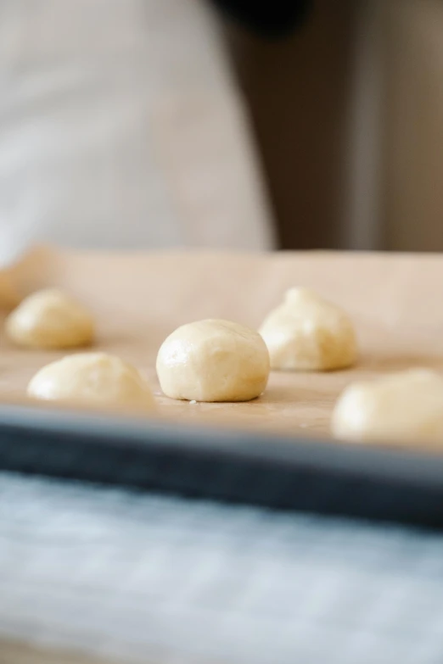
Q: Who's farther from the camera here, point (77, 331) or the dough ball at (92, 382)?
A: Point (77, 331)
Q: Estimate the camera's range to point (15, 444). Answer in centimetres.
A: 32.7 cm
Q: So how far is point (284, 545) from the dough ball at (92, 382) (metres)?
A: 0.137 m
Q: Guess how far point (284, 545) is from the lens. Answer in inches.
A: 12.1 in
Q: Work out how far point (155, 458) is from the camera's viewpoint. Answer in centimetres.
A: 30.9 cm
